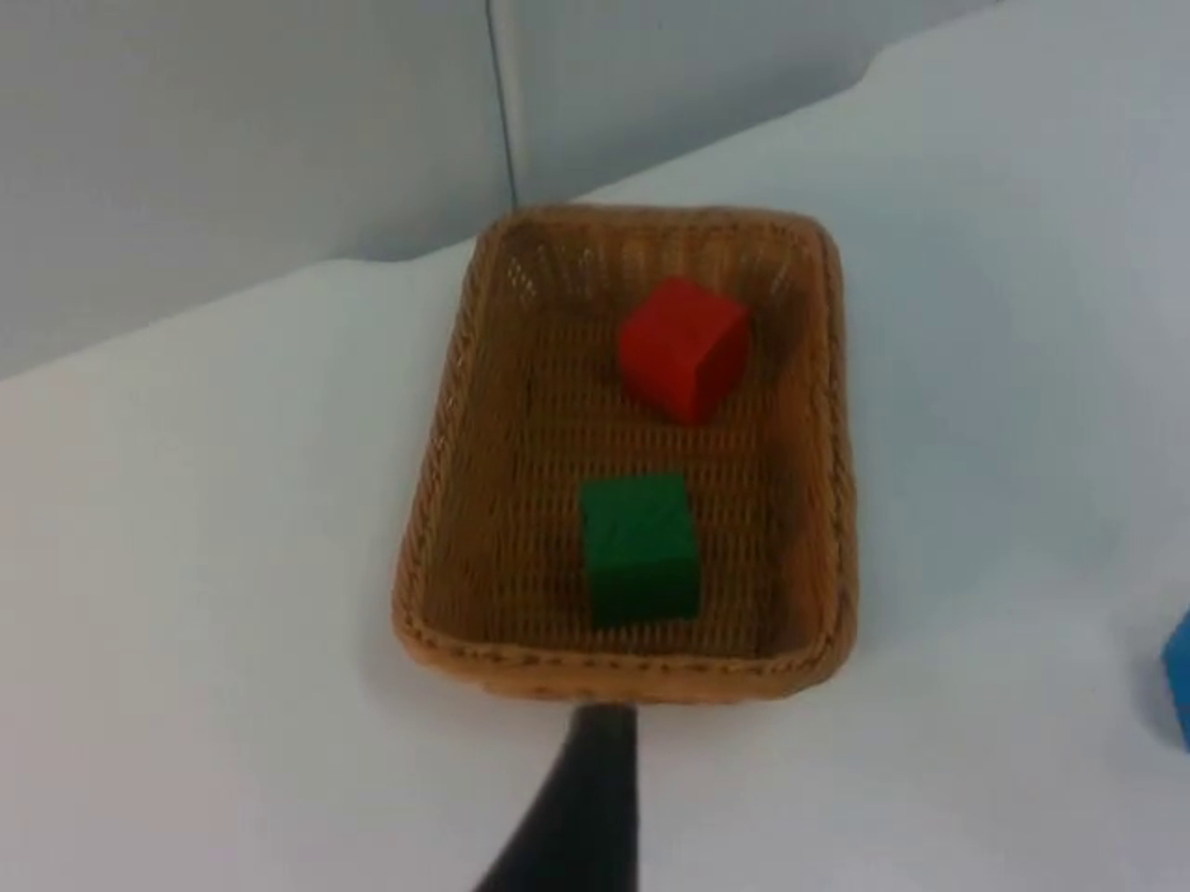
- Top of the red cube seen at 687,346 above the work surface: 6.3cm
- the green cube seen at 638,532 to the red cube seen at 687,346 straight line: 11.7cm
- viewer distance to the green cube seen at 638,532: 49.8cm
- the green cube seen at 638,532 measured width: 4.7cm
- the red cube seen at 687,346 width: 6.8cm
